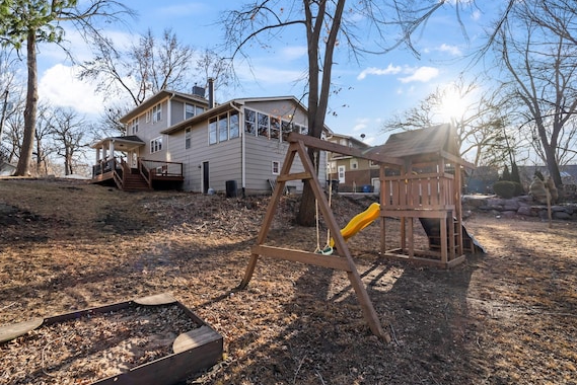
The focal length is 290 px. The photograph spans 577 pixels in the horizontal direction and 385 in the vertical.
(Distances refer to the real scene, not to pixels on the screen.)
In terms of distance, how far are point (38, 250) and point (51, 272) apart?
1228 millimetres

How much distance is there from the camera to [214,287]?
3.88m

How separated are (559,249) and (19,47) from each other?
41.1 feet

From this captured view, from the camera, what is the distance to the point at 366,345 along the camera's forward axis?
97.4 inches

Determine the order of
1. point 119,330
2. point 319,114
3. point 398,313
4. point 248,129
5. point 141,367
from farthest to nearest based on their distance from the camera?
point 248,129 → point 319,114 → point 398,313 → point 119,330 → point 141,367

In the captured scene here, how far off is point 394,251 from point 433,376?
4.12 m

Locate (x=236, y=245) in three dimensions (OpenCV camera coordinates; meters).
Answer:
(-1.12, 1.15, 6.43)

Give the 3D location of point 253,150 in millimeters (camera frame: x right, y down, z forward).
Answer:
(-1624, -1967, 13434)

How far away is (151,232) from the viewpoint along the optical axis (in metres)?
7.01

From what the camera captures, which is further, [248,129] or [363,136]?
[363,136]

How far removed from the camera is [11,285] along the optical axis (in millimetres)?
3684

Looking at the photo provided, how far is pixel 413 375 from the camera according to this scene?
6.91ft

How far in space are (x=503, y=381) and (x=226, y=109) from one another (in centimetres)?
1328

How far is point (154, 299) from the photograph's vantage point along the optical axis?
3.14m

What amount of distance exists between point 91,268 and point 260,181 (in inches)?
379

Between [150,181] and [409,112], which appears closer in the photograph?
[150,181]

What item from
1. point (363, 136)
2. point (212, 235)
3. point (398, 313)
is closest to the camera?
point (398, 313)

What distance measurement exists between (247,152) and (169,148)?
23.5ft

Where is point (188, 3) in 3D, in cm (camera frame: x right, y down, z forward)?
(-237, -449, 686)

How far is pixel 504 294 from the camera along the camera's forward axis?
369 cm

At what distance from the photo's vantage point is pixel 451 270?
493 centimetres

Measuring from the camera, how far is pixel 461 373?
6.93 ft

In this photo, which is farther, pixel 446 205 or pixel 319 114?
pixel 319 114
